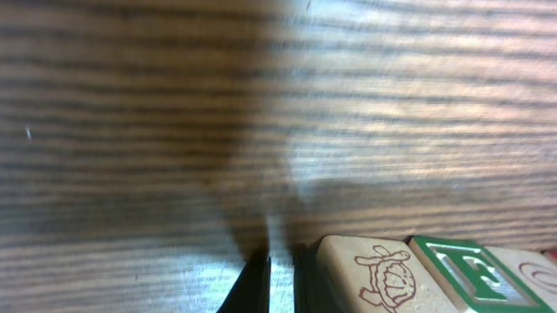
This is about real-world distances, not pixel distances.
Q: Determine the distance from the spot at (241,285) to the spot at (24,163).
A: About 5.7 centimeters
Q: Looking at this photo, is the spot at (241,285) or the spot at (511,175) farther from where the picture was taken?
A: The spot at (511,175)
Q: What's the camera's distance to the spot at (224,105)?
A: About 7.2 centimeters
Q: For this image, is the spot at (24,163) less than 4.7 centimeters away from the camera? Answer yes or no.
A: No
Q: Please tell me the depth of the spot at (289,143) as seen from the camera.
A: About 8.0 centimeters
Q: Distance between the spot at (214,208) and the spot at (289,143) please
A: About 2.7 centimeters
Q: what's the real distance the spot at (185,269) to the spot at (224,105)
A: About 5.2 centimeters
